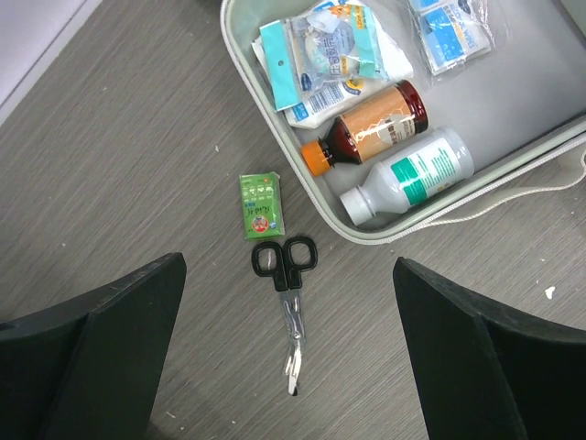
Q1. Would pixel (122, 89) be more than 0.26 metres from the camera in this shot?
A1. yes

